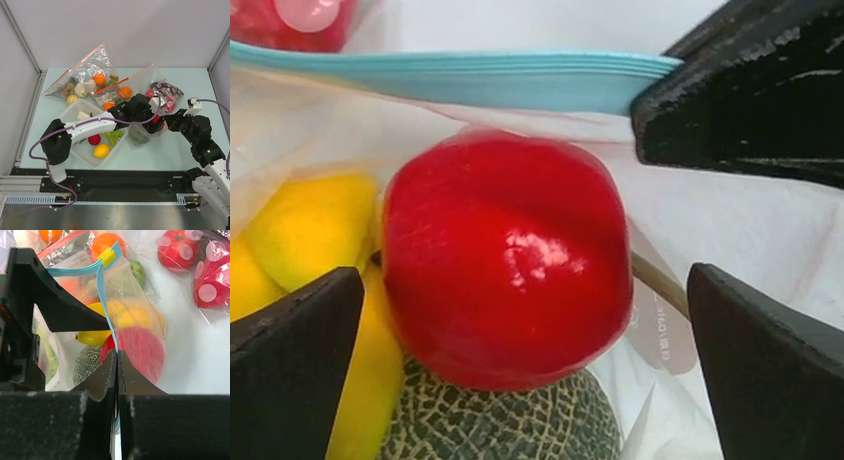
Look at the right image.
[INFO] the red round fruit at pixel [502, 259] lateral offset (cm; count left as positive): 0.4
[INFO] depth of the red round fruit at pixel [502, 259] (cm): 13.9
